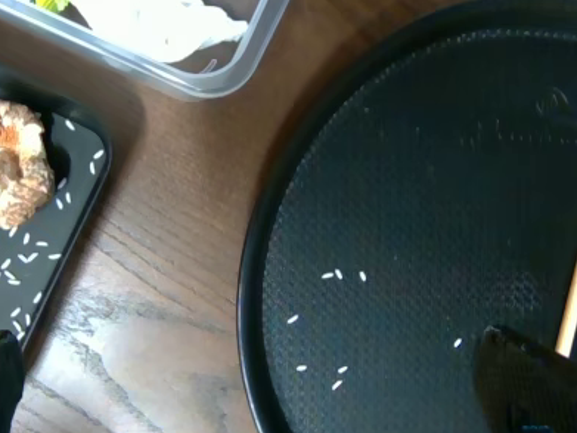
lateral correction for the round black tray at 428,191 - Right
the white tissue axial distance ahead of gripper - 188 mm
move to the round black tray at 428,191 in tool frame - 107 mm right, 58 mm down and 184 mm forward
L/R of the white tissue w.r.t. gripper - Left
